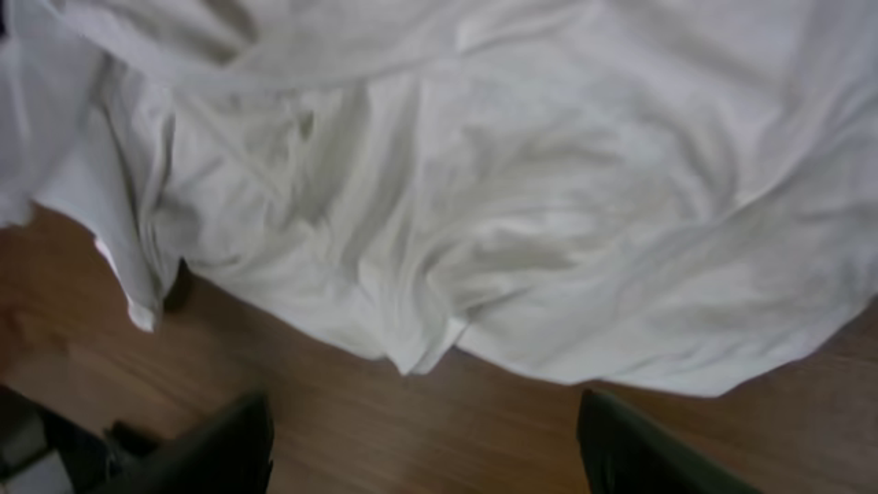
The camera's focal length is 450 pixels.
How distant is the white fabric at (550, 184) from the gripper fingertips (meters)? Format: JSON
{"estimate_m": 0.164}
